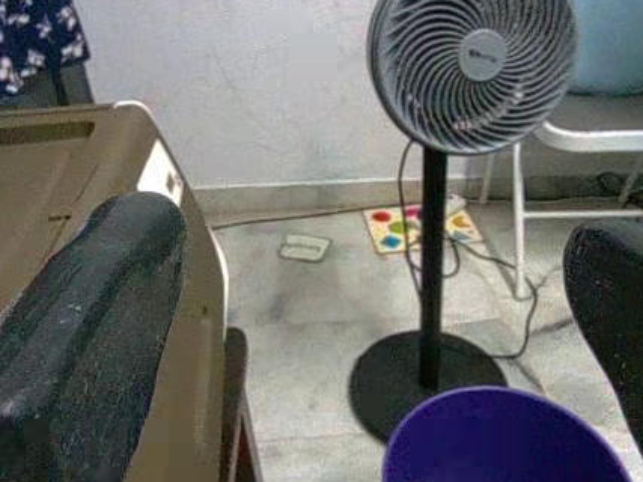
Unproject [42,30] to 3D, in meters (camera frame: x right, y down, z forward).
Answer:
(-0.527, -0.398, 1.152)

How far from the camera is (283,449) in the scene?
1072mm

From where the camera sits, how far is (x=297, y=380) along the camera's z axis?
119.6cm

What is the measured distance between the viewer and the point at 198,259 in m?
0.537

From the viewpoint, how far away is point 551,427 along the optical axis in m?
0.776

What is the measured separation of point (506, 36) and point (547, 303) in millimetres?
773

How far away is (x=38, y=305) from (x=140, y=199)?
0.030 metres

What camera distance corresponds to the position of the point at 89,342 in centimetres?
6.6

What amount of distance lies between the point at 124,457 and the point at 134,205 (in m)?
0.034

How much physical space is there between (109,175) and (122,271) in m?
0.372

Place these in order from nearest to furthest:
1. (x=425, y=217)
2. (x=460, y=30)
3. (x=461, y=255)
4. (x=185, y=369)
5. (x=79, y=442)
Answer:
(x=79, y=442) < (x=185, y=369) < (x=460, y=30) < (x=425, y=217) < (x=461, y=255)

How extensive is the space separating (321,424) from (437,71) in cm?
66.6

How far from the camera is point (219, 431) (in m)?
0.473

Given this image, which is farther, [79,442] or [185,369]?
[185,369]

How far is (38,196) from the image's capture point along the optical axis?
0.420 metres

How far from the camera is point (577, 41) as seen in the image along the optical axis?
0.740 meters

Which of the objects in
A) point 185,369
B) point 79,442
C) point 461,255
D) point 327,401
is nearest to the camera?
point 79,442

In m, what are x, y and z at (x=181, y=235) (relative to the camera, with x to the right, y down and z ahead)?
(-0.023, -0.001, 0.100)

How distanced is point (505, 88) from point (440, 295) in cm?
40.1

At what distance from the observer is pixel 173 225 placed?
96 mm

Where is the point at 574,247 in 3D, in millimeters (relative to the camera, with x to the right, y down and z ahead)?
(43, 1, 104)

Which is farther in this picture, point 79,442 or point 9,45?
point 9,45

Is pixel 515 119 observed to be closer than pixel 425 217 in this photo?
Yes
